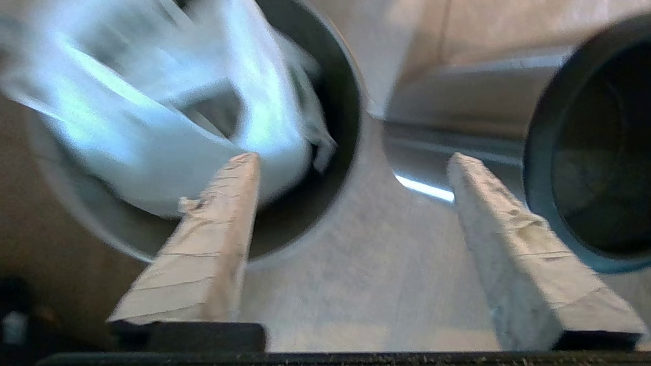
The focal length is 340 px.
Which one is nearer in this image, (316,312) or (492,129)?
(492,129)

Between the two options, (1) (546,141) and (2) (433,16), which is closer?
(1) (546,141)

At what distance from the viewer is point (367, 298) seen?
59.2cm

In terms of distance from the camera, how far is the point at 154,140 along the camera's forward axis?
209 millimetres

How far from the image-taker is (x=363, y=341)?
603mm

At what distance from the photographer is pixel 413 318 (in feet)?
2.03

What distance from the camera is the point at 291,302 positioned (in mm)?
563

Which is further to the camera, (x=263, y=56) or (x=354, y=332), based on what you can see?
(x=354, y=332)

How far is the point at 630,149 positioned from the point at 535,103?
0.551ft

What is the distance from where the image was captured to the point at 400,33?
0.53 m

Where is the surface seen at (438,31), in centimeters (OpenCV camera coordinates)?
(18.1, -24.3, 53.6)

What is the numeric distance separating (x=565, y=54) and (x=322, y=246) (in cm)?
41.3

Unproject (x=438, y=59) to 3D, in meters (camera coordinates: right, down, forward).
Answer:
(0.182, -0.201, 0.543)

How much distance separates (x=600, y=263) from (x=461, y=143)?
0.16 meters

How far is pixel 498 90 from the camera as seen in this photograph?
1.007ft

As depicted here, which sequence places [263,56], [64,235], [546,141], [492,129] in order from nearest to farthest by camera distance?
[263,56], [546,141], [492,129], [64,235]

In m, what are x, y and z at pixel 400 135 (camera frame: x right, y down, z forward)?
(0.110, -0.070, 0.495)

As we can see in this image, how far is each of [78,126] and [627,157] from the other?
47.0cm

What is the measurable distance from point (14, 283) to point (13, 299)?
0.075 feet

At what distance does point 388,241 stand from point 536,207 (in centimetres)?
33.0

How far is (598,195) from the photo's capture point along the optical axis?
337mm

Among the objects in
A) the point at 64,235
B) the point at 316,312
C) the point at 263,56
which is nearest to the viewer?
the point at 263,56

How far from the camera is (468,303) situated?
642 mm
